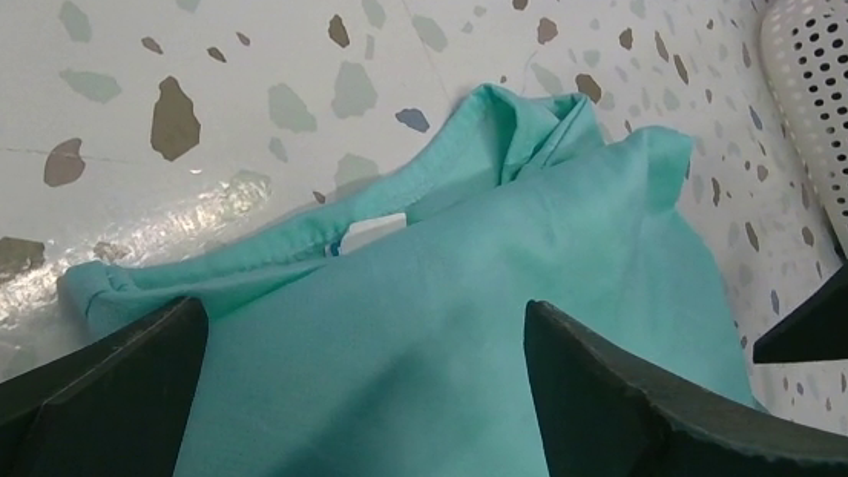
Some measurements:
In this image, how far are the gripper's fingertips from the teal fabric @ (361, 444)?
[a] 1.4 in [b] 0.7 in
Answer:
[a]
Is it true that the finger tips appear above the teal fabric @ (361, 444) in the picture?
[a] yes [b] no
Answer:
[a]
